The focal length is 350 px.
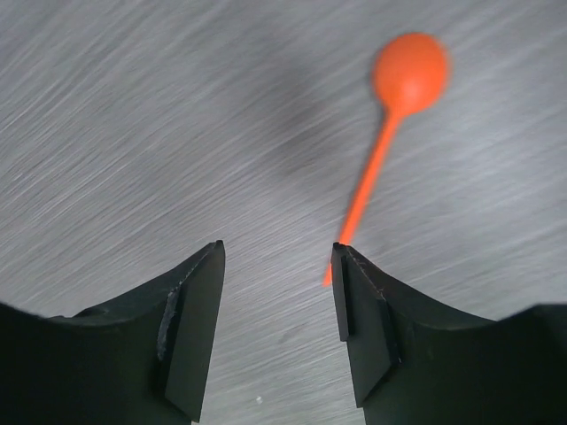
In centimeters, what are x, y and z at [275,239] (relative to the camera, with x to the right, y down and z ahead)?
(-0.7, 2.0, 25.7)

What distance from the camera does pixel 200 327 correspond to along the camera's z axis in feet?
0.360

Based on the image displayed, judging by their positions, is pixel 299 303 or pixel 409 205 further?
pixel 299 303

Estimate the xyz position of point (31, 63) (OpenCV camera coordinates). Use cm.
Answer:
(-17.8, -10.5, 24.1)

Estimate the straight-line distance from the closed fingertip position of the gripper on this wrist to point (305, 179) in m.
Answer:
0.099

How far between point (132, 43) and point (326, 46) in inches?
4.99

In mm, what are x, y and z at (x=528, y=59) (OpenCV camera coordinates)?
(137, -86, 193)

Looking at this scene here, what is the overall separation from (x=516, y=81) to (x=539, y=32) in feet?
0.085

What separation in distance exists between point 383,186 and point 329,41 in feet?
0.318

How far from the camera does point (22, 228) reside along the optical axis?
0.962ft

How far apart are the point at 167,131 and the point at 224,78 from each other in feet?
0.183

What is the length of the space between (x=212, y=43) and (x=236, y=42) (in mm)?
16

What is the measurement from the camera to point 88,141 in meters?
0.255

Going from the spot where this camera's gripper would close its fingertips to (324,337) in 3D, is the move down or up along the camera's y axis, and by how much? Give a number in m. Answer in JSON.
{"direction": "down", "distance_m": 0.084}

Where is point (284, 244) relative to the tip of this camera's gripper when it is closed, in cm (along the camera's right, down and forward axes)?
(0.3, 0.6, 10.8)

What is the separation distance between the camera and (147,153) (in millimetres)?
250

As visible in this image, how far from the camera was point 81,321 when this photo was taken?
6.1 centimetres

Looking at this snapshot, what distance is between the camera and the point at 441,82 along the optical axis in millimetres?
195

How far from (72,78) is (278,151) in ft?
0.506

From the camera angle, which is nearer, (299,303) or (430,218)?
(430,218)

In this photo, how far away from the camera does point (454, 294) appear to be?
249 mm

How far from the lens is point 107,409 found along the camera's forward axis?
0.061m

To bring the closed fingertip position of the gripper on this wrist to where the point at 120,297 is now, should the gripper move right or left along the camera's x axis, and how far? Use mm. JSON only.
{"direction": "left", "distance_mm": 39}

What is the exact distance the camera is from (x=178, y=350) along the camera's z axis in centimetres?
8.8

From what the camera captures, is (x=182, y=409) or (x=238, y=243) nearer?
(x=182, y=409)

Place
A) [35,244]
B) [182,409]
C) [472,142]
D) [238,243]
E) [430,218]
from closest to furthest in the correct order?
[182,409], [472,142], [430,218], [238,243], [35,244]

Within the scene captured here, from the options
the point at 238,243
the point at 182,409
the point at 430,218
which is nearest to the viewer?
the point at 182,409
